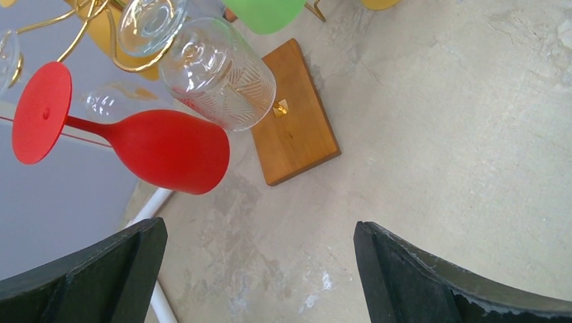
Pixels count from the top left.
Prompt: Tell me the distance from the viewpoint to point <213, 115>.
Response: I'd estimate 26.5 centimeters.

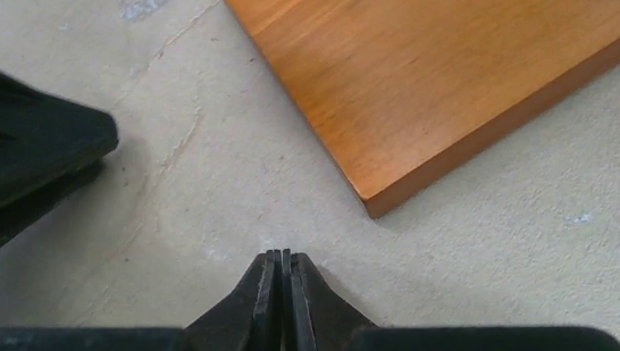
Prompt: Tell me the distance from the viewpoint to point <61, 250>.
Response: I'd estimate 17.8 centimeters.

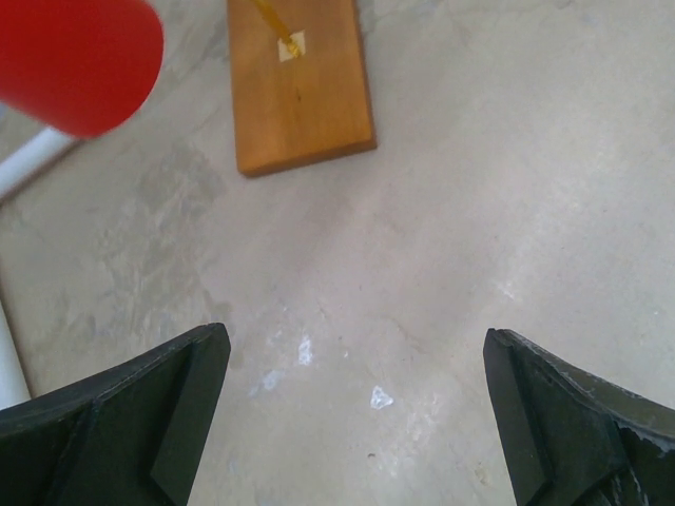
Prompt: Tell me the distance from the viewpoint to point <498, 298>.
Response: I'd estimate 32.1 centimeters.

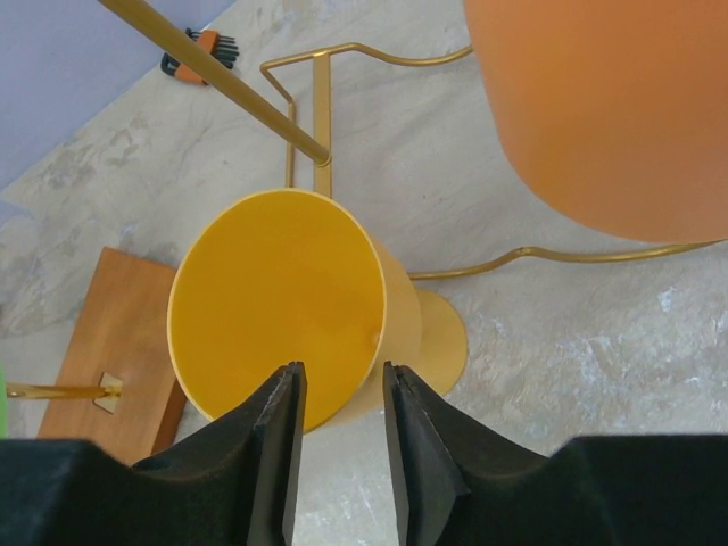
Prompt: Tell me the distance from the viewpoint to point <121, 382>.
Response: I'd estimate 36.6 centimeters.

